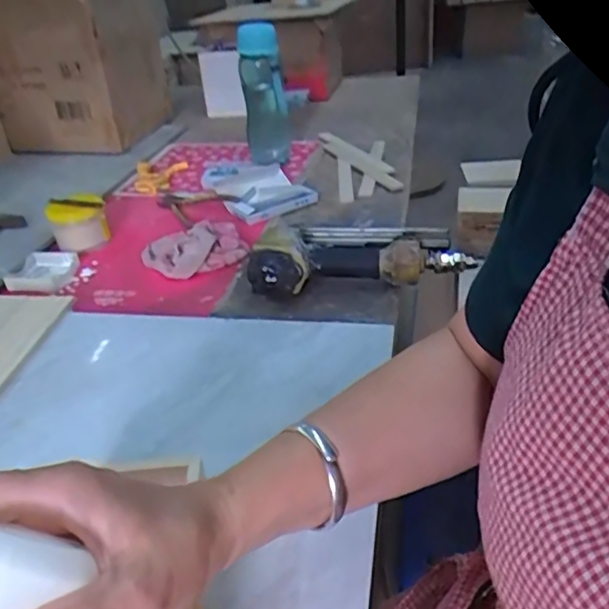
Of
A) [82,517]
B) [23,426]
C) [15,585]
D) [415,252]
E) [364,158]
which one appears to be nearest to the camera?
[15,585]

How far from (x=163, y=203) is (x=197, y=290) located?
33.0 centimetres

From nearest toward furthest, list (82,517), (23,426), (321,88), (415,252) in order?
(82,517)
(23,426)
(415,252)
(321,88)

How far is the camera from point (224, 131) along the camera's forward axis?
1.462 meters

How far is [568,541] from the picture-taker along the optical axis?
20.0 centimetres

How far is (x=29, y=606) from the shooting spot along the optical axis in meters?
0.222

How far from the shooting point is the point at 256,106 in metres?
1.068

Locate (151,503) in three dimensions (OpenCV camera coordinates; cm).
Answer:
(-6.9, 9.0, 26.8)

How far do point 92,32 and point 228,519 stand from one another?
106.5cm

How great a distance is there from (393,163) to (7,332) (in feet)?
2.246

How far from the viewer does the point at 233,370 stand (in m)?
0.569

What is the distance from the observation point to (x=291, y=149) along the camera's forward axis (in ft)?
3.777

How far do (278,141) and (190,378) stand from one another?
67.7cm

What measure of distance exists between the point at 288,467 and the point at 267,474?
0.041 ft

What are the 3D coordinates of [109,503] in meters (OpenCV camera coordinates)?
(-0.085, 0.087, 0.259)

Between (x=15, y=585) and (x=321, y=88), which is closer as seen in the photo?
(x=15, y=585)

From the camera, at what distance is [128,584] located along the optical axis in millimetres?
238

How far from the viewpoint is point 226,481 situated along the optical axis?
30.9 centimetres

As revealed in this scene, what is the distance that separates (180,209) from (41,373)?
433mm

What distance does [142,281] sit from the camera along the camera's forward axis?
782mm

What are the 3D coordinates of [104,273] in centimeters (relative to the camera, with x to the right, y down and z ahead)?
(-27.6, -4.3, 82.0)

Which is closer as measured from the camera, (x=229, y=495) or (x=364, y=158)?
(x=229, y=495)
